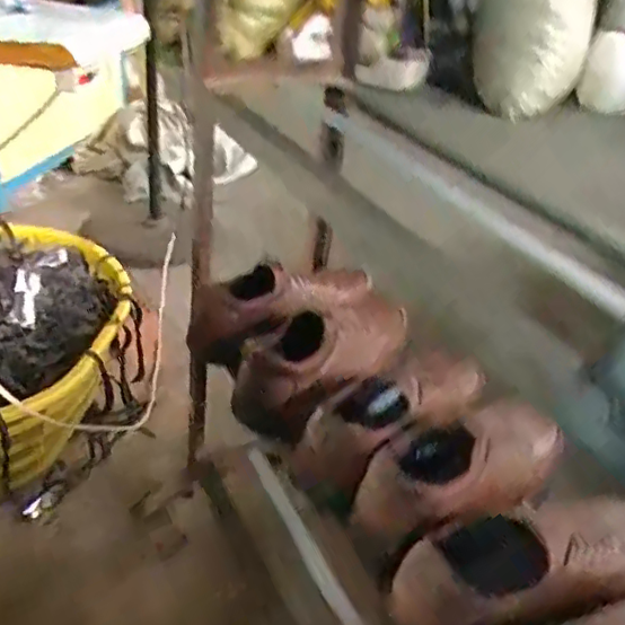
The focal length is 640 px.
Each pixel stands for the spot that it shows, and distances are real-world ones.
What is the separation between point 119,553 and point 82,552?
0.08 metres

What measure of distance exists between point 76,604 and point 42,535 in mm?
170

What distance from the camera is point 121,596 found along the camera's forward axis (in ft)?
3.58

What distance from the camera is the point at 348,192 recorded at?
1.21 metres

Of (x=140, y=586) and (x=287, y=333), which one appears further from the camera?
(x=140, y=586)

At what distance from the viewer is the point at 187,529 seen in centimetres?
109.5

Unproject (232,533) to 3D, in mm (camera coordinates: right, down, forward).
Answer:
(-133, 370, 1078)

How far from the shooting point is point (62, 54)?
1.10 m

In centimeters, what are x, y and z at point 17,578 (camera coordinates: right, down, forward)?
(-52.2, 47.1, 113.9)

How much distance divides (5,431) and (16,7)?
827mm

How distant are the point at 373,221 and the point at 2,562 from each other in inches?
36.89

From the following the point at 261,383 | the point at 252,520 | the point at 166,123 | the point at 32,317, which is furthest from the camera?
the point at 166,123

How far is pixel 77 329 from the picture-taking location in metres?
1.24

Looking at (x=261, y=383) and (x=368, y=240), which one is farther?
(x=368, y=240)

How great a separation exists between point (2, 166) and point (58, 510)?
1.57m

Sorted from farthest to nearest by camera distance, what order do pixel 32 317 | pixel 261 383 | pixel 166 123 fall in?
pixel 166 123 > pixel 32 317 > pixel 261 383

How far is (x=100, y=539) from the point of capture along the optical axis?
3.728 feet

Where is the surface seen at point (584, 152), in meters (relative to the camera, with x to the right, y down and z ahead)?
(0.886, -0.519, 2.092)

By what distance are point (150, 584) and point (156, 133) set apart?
1568 mm

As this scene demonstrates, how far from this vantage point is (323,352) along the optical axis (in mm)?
724

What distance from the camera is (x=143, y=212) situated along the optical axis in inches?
91.52

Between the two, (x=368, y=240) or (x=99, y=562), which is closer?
(x=99, y=562)

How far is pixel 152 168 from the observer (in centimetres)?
231.3
